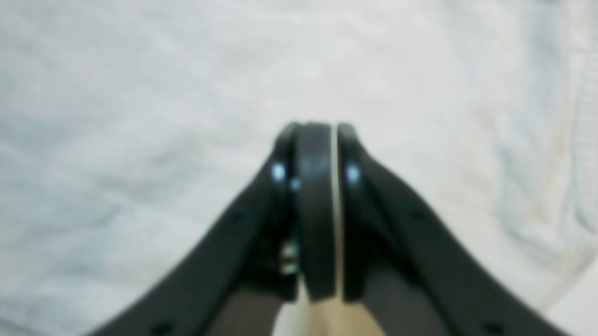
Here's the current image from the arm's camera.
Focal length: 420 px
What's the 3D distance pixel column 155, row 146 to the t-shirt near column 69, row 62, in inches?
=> 1.5 inches
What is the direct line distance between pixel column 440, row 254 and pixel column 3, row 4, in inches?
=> 6.0 inches
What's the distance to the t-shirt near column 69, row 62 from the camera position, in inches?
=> 5.7 inches
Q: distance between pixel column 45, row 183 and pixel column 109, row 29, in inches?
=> 2.1 inches
